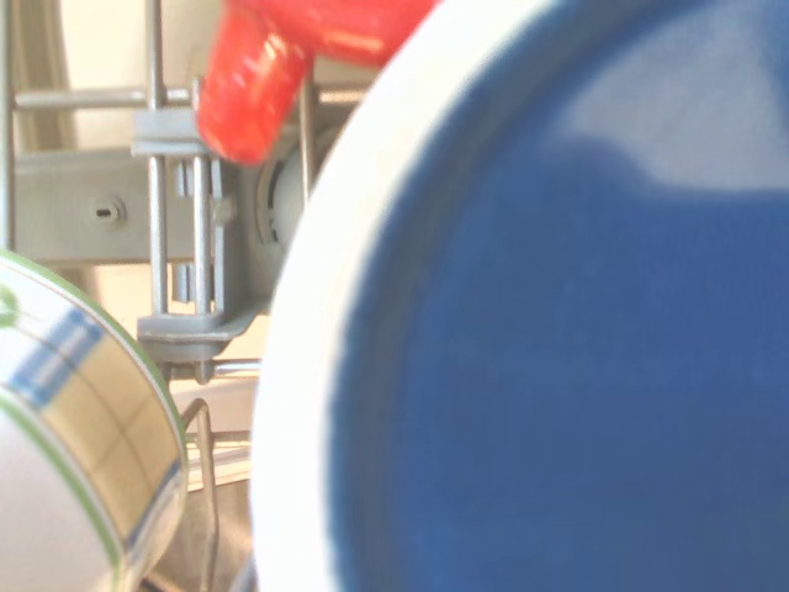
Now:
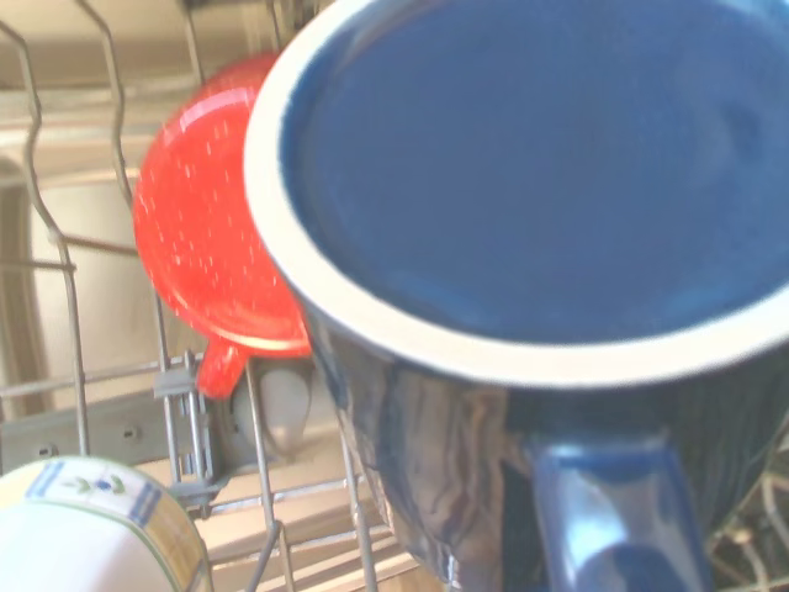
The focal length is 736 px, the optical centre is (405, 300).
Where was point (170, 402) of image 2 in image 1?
[160, 169]
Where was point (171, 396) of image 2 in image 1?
[163, 158]
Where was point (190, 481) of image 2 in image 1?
[183, 315]
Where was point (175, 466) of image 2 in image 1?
[160, 285]
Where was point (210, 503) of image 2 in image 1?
[213, 358]
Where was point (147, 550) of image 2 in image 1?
[39, 461]
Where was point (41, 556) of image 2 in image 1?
out of view
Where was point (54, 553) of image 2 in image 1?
out of view
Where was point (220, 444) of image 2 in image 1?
[243, 256]
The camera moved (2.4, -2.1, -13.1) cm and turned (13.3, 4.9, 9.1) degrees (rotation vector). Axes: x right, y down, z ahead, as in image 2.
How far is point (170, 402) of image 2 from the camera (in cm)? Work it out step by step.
Same point in image 1: (160, 169)
Lens distortion: small
With the camera's turn undone = (160, 169) rotated by (-13.3, -4.9, -9.1) degrees = (86, 386)
Shift in x = 86 - 170 = -84 px
Pixels from centre = 86 - 405 = -319 px
Depth = (focal length · move right - pixels from centre · move ahead) / shift = (736 · 2.4 - (-319) · (-13.1)) / (-84) = (1766.4 - 4178.9) / (-84) = -2412.5 / (-84) = 28.7 cm
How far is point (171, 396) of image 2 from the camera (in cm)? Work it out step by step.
Same point in image 1: (163, 158)
Lens distortion: small
With the camera's turn undone = (163, 158) rotated by (-13.3, -4.9, -9.1) degrees = (88, 374)
Shift in x = 88 - 171 = -83 px
Pixels from centre = 88 - 405 = -317 px
Depth = (focal length · move right - pixels from centre · move ahead) / shift = (736 · 2.4 - (-317) · (-13.1)) / (-83) = (1766.4 - 4152.7) / (-83) = -2386.3 / (-83) = 28.8 cm
